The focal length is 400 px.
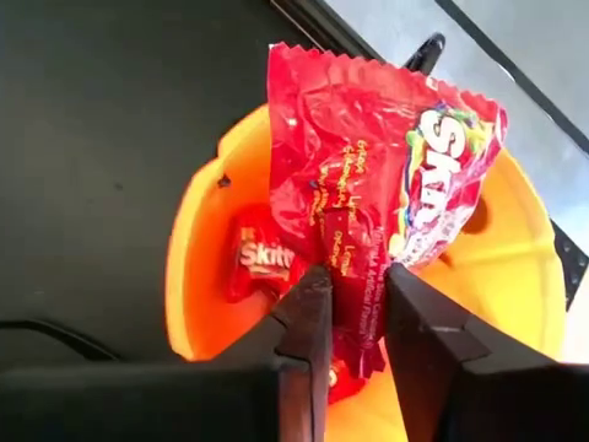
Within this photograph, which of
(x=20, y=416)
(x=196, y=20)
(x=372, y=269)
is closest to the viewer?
(x=20, y=416)

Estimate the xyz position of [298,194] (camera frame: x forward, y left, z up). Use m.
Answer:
(0.107, -0.001, 0.007)

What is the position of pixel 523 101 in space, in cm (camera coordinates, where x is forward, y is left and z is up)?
(159.7, -95.6, 50.0)

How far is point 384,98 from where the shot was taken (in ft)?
0.340

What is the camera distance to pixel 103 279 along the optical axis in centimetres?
25.2

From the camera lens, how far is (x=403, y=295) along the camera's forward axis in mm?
84

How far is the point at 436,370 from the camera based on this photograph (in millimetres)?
68

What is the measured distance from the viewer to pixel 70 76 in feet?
0.893

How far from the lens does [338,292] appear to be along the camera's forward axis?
0.098m

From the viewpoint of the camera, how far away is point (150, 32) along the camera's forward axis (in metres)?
0.294

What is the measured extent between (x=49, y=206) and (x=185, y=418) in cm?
25.9

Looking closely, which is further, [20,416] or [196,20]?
[196,20]

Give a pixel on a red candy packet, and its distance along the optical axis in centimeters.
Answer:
(381, 173), 9.9 centimeters

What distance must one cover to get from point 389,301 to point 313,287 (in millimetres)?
20

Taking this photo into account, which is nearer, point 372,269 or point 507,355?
point 507,355

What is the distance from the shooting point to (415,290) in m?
0.084

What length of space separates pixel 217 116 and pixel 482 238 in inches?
7.86
